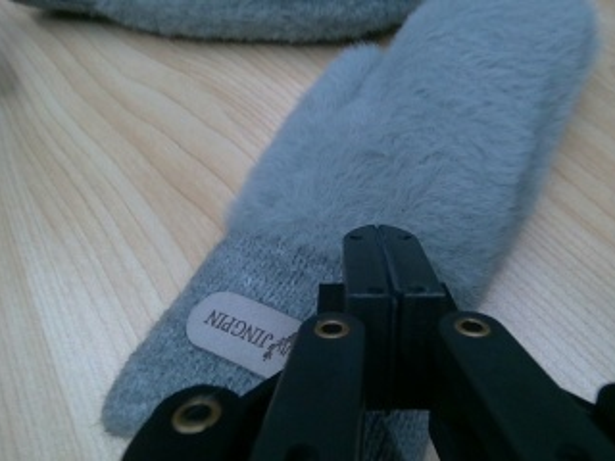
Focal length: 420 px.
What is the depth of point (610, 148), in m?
0.170
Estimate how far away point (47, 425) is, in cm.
13.0
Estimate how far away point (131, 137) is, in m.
0.186
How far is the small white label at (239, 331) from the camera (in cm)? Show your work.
True size ≈ 1.7 cm
Opposite edges: (226, 361), (254, 301)
Size in the image = √((254 − 226)² + (361 − 301)²) = 66 px
Depth = focal length × true size ÷ size in the image = 420 × 1.7 ÷ 66 = 10.8 cm
